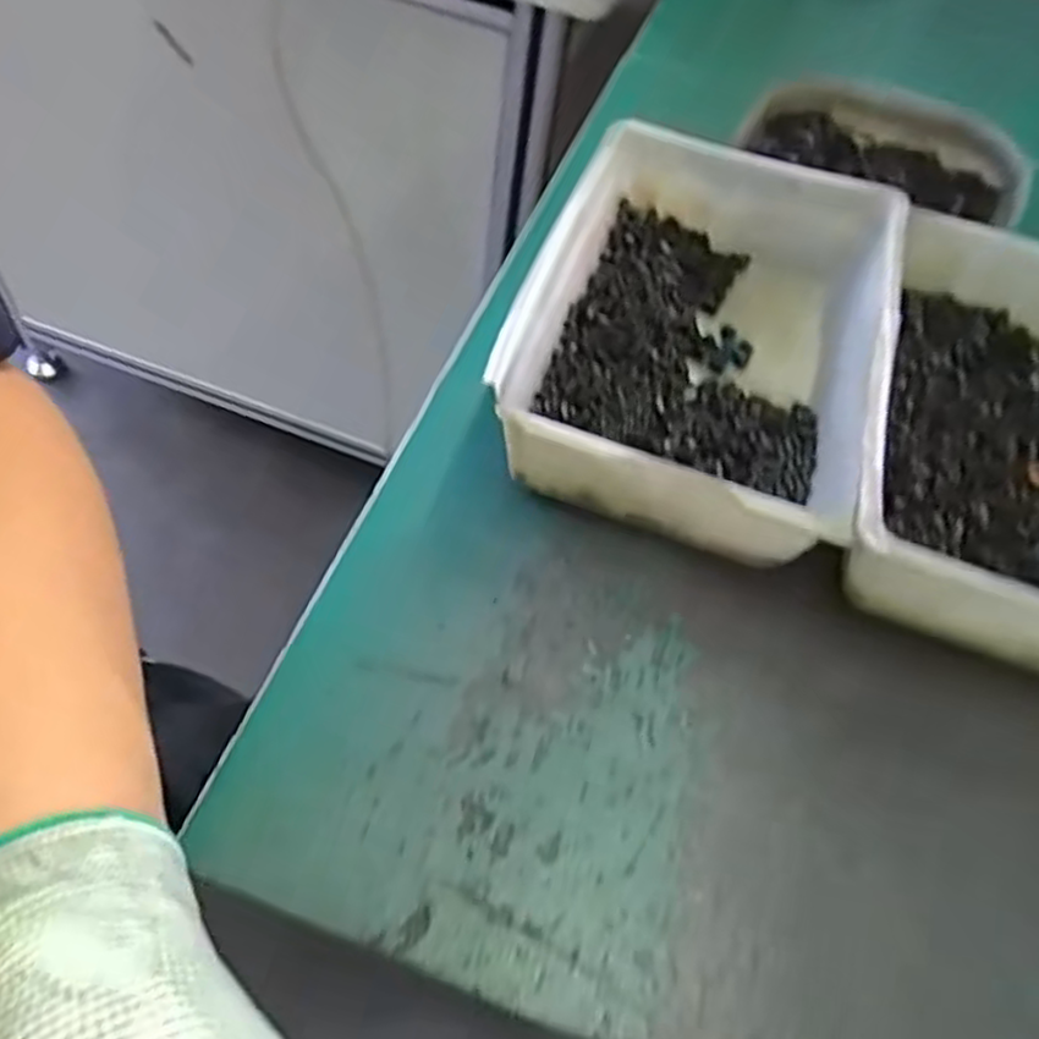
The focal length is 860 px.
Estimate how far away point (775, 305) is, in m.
0.33
